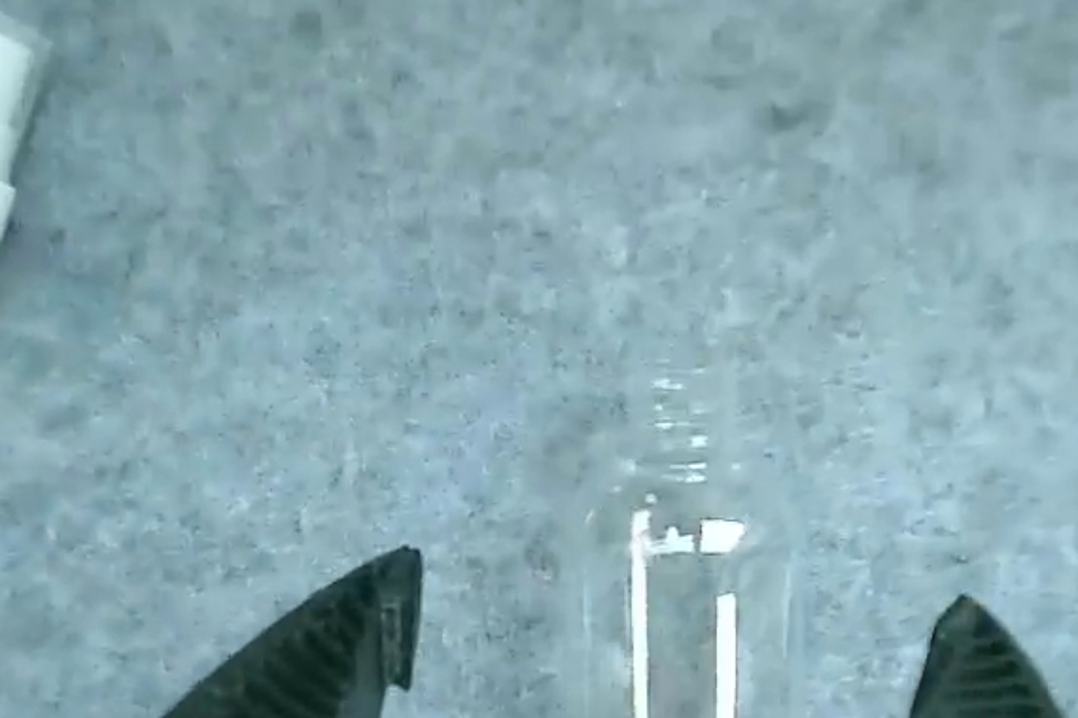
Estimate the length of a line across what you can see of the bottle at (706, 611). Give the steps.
Real size ≈ 4.5 cm
Edges: (570, 613), (795, 611)
Size in pixels = √((795 − 570)² + (613 − 611)²) = 225 px
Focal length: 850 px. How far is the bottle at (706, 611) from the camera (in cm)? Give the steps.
Distance from the camera = focal length × real size ÷ size in pixels = 850 × 4.5 ÷ 225 = 17.0 cm
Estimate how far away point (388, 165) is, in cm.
15.5
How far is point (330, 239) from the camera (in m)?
0.156
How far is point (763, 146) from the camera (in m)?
0.159
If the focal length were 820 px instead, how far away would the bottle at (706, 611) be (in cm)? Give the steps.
Distance from the camera = focal length × real size ÷ size in pixels = 820 × 4.5 ÷ 225 = 16.4 cm
